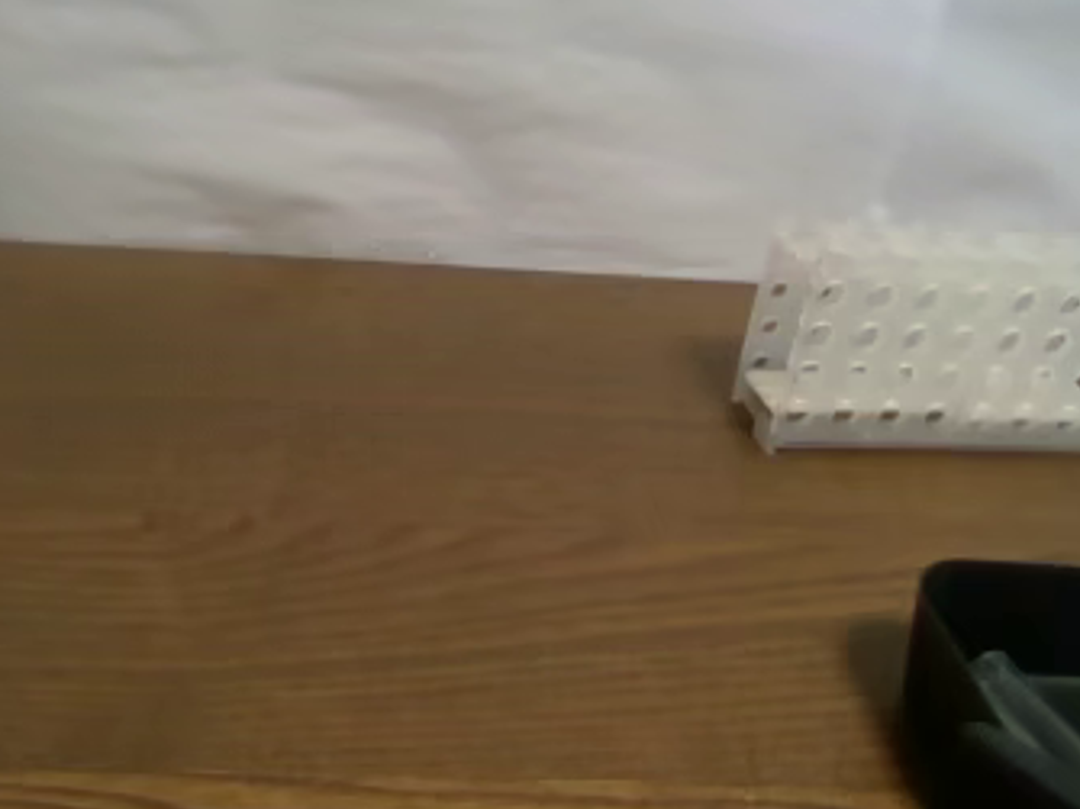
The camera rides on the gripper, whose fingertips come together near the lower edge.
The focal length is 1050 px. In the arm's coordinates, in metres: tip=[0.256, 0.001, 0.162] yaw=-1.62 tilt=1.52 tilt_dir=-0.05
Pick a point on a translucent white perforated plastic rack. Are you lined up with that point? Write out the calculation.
Translucent white perforated plastic rack: pixel (939, 340)
Where the gripper would land, going straight down: below the image
Offset right in the image ≈ 0.227 m
Offset up in the image ≈ 0.349 m
Image right, in the arm's axes = (cos(yaw), sin(yaw)) = (cos(-1.62), sin(-1.62)) = (-0.049, -0.999)
Image up, in the arm's axes = (-sin(yaw), cos(yaw)) = (0.999, -0.049)
Move = offset right × image right + offset up × image up = 0.227 × (-0.049, -0.999) + 0.349 × (0.999, -0.049) = (0.338, -0.244) m
Target = tip + move = (0.256, 0.001) + (0.338, -0.244) = (0.594, -0.243) m
Distance to move = √(0.338² + (-0.244)²) = 0.417 m
Lined up (within 0.02 m)? 0.417 ≥ 0.02, so no
